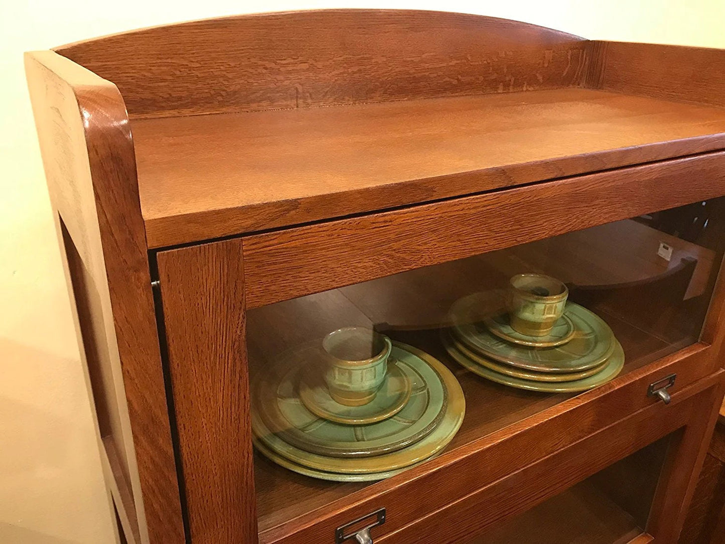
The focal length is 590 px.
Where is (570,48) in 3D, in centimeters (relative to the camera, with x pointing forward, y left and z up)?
(82, -29, 31)

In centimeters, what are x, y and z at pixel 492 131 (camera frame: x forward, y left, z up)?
(55, -12, 13)

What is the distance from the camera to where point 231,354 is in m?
0.37

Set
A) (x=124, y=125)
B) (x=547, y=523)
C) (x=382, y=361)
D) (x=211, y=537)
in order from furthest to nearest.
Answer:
(x=547, y=523) > (x=382, y=361) > (x=211, y=537) > (x=124, y=125)

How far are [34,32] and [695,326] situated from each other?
0.80 m

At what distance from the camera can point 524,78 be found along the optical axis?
79 centimetres

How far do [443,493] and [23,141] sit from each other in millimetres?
542

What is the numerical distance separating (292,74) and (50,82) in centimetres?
29

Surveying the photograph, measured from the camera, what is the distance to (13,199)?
62 cm

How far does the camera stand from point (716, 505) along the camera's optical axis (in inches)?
40.6

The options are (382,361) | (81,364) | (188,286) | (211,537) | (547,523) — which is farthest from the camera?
(547,523)

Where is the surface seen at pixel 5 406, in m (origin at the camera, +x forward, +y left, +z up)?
(0.70, 0.42, -0.16)

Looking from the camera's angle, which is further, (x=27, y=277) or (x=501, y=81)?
(x=501, y=81)

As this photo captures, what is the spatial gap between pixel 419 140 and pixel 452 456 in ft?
0.93

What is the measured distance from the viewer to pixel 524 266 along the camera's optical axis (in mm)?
596

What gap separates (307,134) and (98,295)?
220mm

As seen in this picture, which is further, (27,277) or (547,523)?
(547,523)

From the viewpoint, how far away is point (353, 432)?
0.54 meters

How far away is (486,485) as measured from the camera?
1.88 ft

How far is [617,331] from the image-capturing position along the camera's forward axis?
71 cm

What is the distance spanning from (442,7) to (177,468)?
66 centimetres

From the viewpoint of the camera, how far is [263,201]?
345mm

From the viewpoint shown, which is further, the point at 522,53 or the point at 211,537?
the point at 522,53
